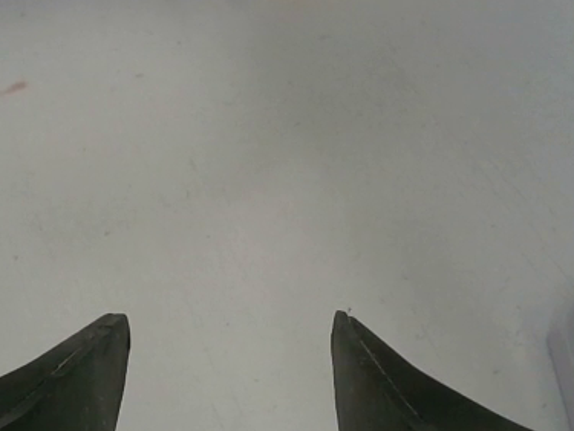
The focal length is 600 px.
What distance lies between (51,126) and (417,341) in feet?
1.047

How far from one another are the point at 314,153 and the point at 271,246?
8.0 centimetres

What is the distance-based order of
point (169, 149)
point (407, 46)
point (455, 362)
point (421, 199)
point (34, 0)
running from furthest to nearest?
point (34, 0) → point (407, 46) → point (169, 149) → point (421, 199) → point (455, 362)

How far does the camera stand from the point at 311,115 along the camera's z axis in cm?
45.4

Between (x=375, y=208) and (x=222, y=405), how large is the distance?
165 mm

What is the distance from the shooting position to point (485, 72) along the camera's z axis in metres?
0.463

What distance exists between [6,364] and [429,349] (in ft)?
0.867

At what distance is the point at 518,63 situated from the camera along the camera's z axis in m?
0.466

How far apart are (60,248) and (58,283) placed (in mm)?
27

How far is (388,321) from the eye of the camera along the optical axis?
0.367 m

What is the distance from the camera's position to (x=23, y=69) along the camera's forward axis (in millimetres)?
500

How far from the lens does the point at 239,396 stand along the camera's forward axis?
0.348m

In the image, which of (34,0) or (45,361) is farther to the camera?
(34,0)

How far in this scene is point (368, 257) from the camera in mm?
390

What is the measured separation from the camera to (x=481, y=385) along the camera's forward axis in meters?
0.343

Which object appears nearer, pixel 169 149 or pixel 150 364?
pixel 150 364

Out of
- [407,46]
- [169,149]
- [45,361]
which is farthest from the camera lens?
[407,46]

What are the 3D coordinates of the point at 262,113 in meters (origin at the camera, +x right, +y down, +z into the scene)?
(-0.019, -0.076, 0.457)

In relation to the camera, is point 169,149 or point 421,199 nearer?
point 421,199

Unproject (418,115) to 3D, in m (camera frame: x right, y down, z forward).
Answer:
(0.095, -0.072, 0.447)

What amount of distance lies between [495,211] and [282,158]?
14.9 cm

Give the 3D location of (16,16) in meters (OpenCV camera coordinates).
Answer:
(-0.242, -0.178, 0.535)

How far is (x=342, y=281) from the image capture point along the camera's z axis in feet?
1.254
